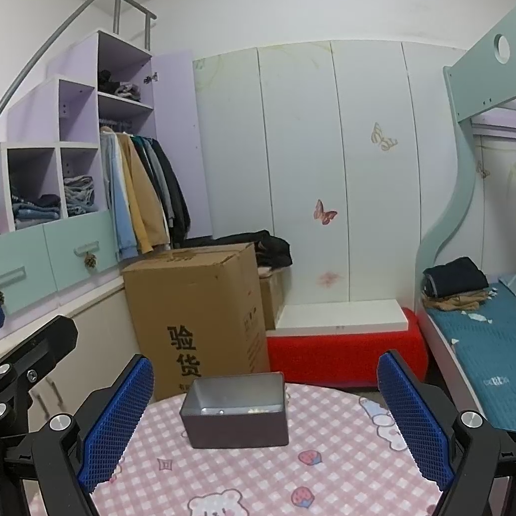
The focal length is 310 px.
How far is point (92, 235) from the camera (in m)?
1.087
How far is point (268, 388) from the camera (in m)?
0.469
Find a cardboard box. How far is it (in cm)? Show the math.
Position in the image: (271, 285)
Edge pixels: (271, 270), (273, 329)
Size in the image = √((273 − 271)² + (329 − 270)²) = 59 px
Actual size ≈ 28.8 cm
Depth = focal length × actual size / size in the image = 310 × 28.8 / 59 = 151.3 cm
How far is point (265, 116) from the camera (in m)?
1.507
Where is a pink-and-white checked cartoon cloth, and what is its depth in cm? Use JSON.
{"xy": [324, 513], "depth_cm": 27.1}
